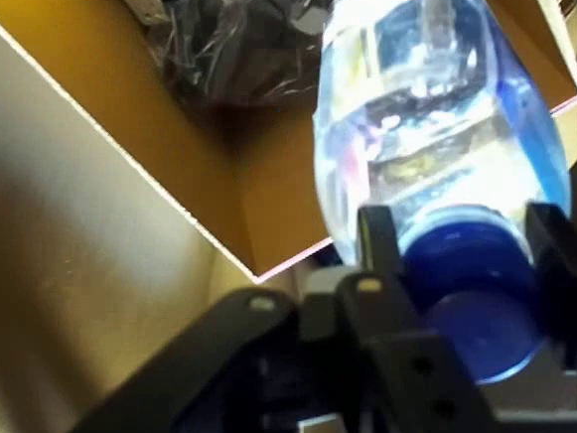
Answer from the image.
Give the depth of the point at column 455, row 261 relative to the camera.

approx. 0.144 m

From the camera, how far is the point at column 216, row 412?

approx. 0.101 m

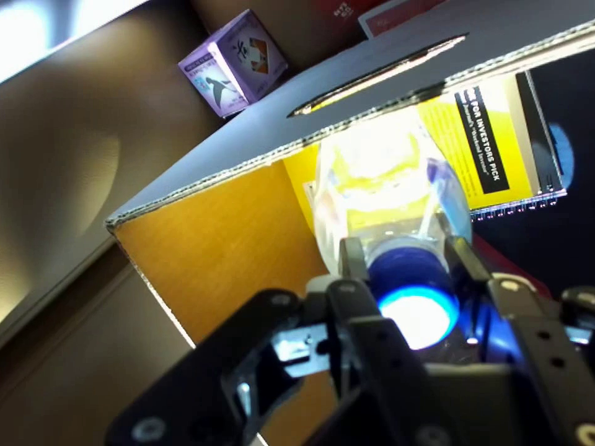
Give the depth of the point at column 21, row 173 relative to the camera.

approx. 0.283 m

From the camera, how far is the point at column 202, row 72?

approx. 0.412 m

